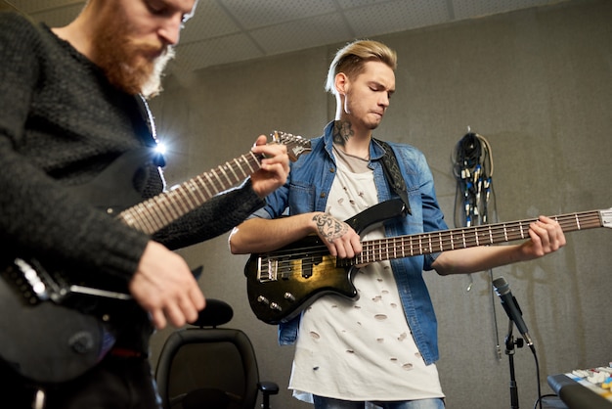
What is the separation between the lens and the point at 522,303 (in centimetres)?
295

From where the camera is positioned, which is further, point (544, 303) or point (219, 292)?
point (219, 292)

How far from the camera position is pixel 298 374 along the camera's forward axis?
5.03ft

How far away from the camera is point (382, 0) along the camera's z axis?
11.1 ft

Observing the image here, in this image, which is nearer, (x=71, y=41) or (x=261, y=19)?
(x=71, y=41)

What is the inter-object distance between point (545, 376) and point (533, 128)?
5.11 feet

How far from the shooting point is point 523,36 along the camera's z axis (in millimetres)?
3385

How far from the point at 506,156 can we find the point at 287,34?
1.90 metres

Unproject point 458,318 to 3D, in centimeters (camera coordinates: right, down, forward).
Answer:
(96, 72, 304)

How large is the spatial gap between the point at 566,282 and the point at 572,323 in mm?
240

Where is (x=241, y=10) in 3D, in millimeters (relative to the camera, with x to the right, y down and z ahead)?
(-475, -1440, 3574)

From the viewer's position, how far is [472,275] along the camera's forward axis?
10.1 feet

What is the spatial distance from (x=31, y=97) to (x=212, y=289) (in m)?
3.01

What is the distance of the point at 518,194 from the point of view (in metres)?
3.12

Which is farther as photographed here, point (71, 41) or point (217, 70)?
point (217, 70)

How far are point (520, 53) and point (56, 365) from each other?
3470 millimetres

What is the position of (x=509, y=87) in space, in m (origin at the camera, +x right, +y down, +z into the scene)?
(1.40, -0.80, 3.31)

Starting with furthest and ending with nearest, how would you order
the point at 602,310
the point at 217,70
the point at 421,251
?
1. the point at 217,70
2. the point at 602,310
3. the point at 421,251

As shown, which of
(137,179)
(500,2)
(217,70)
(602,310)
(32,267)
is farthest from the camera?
(217,70)

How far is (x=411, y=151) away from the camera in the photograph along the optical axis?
2.01m

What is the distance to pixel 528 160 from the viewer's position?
3.15 metres

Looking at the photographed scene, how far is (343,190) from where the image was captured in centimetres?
179

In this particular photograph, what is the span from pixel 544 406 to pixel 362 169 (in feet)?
6.19
